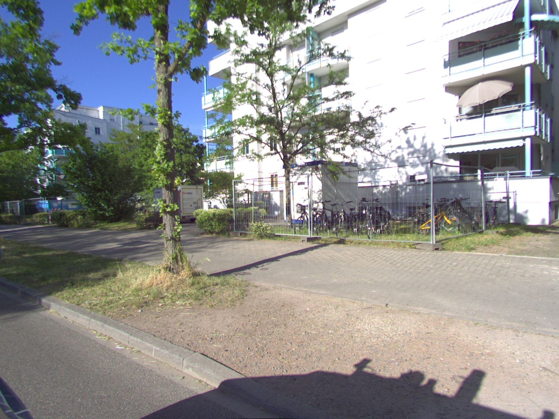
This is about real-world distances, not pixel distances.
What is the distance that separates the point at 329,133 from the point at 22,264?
33.4 ft

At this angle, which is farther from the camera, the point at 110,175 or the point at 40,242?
the point at 110,175

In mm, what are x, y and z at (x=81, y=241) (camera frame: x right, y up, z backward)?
(-8042, -1263, -13909)

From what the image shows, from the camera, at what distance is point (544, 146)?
1861cm

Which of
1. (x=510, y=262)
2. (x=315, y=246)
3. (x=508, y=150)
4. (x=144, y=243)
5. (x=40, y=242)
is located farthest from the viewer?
(x=508, y=150)

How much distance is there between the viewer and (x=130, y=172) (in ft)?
75.0

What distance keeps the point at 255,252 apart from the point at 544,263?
583cm

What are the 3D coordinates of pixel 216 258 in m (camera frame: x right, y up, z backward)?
(-1.54, -1.17, -8.44)

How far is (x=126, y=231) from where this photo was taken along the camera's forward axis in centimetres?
1739

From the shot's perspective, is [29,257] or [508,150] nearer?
[29,257]

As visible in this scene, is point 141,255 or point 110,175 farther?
point 110,175

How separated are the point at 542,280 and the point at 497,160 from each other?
1426cm

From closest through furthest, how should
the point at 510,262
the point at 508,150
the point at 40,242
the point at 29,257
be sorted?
the point at 510,262 < the point at 29,257 < the point at 40,242 < the point at 508,150

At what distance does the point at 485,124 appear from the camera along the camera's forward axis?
15083 millimetres

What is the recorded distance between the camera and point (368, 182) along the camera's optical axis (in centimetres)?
2003

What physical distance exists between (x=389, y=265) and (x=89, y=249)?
9807 mm

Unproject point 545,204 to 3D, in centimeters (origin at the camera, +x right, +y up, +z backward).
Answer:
(1000, 18, -1339)

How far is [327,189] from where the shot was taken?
16.0m

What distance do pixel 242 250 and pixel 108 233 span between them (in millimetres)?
9757

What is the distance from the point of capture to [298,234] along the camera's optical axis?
11504 mm

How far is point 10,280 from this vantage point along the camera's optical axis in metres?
6.97

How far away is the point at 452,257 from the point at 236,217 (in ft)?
29.9

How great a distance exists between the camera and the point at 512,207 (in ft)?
46.3
